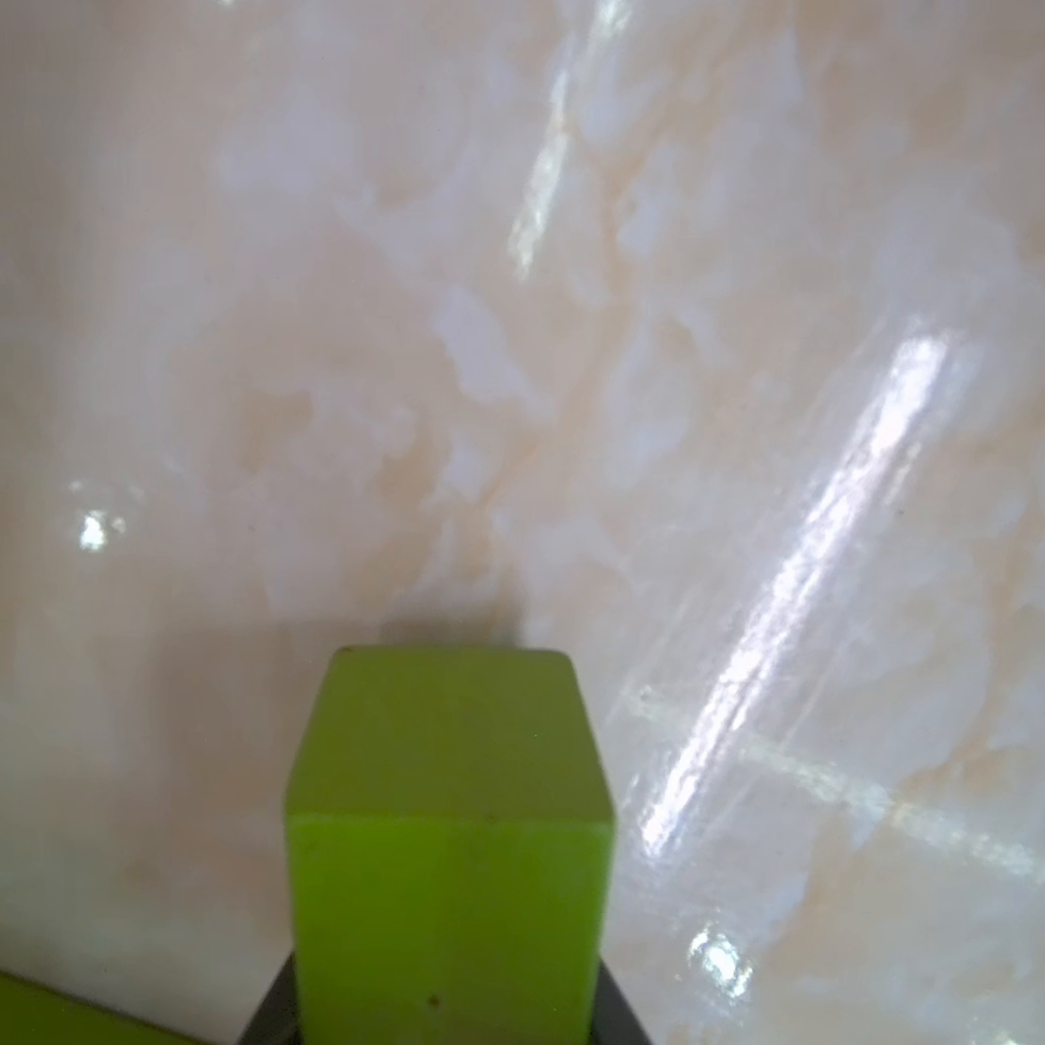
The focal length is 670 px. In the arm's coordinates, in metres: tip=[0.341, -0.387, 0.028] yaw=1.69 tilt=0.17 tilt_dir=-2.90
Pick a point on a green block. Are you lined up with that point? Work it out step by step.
Green block: pixel (428, 897)
Spot straight below the gripper: (445, 958)
Offset right in the picture ≈ -0.001 m
Offset up in the picture ≈ 0.030 m
Picture right, in the arm's axes = (cos(yaw), sin(yaw)) = (cos(1.69), sin(1.69)) = (-0.119, 0.993)
Picture up, in the arm's axes = (-sin(yaw), cos(yaw)) = (-0.993, -0.119)
Move = offset right × picture right + offset up × picture up = -0.001 × (-0.119, 0.993) + 0.030 × (-0.993, -0.119) = (-0.030, -0.005) m
New position = tip + move = (0.341, -0.387) + (-0.030, -0.005) = (0.311, -0.392) m
Length of the move = √((-0.030)² + (-0.005)²) = 0.030 m
Lined up (within 0.02 m)? 0.030 ≥ 0.02, so no
